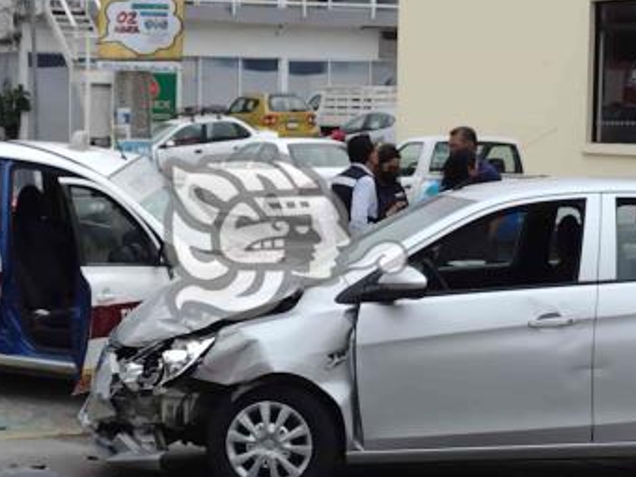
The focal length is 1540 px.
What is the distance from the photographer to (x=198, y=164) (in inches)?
349

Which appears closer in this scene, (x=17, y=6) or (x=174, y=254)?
(x=174, y=254)

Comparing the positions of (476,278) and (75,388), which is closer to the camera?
(476,278)

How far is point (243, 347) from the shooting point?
24.8ft

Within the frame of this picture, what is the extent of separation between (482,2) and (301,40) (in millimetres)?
21634

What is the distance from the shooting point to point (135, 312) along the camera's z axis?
8.29 m

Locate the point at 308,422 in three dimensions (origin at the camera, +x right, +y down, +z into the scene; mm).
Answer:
(-46, 912, 7631)

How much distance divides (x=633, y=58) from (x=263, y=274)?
47.6ft

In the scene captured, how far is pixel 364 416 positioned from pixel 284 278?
85cm

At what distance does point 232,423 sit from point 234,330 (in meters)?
0.46

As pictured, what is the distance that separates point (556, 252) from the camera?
315 inches

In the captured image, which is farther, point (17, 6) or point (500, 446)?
point (17, 6)

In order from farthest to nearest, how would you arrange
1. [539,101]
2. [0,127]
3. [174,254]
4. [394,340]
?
[0,127], [539,101], [174,254], [394,340]

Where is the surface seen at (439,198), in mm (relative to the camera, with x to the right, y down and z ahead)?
(674, -223, 8571)

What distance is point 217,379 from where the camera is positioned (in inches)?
299

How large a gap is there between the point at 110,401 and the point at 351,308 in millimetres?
1365

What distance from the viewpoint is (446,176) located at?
1205cm

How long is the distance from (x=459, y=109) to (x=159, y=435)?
55.2 feet

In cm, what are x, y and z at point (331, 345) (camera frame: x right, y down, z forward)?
(6, 53, 761)

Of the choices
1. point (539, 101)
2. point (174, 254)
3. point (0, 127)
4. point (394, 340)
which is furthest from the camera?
point (0, 127)

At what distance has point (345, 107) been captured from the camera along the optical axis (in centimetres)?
3892

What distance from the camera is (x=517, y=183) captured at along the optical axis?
27.2ft

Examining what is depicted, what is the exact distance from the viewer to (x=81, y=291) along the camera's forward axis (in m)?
9.89
